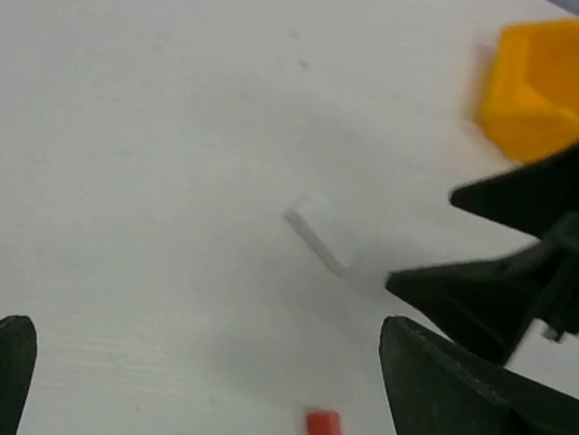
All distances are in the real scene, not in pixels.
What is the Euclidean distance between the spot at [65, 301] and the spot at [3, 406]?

It's about 220 millimetres.

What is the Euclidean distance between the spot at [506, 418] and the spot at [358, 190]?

It's about 399 millimetres.

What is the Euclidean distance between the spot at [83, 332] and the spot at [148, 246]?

It's about 70 millimetres.

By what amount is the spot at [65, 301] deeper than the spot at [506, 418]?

About 247 millimetres.

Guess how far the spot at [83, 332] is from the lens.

That's 330 millimetres.

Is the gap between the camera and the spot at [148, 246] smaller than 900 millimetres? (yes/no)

Yes

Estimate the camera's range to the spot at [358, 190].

It's 479 millimetres away.

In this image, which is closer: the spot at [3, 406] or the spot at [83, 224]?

It looks like the spot at [3, 406] is nearer.

